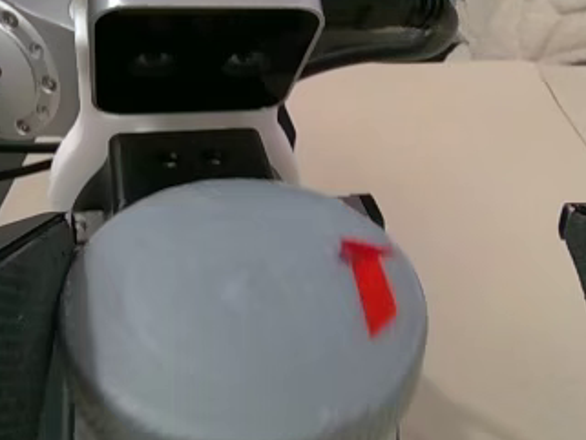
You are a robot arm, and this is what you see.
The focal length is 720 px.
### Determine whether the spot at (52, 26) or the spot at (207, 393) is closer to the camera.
the spot at (207, 393)

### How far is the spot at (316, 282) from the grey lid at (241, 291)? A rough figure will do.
9 millimetres

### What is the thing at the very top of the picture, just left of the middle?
It looks like a piece of robotic hardware with a shiny black panel set in a silver and white frame.

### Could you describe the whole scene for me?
A rounded grey object with a red arrow on it fills much of the lower left, close to the camera. Behind it is silver, white and black robotic equipment, and dark gripper parts show at the left and right edges. The background is a plain cream-coloured surface, with some pale, crumpled-looking material in the top right corner.

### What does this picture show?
It shows a close view of a smooth grey round-topped object marked with a red arrow, with robotic equipment behind it and a pale surface beyond.

